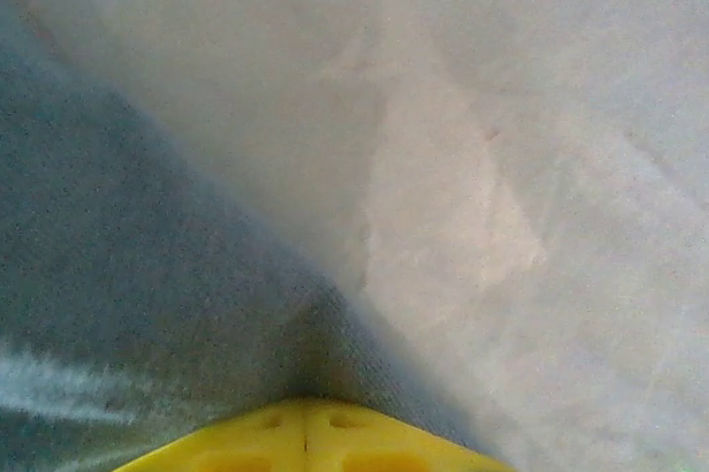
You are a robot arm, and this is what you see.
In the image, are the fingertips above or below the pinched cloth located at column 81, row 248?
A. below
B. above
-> A
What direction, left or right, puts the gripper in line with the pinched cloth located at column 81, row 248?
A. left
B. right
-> A
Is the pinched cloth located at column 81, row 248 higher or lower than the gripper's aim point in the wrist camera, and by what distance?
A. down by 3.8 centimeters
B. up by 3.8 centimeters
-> B
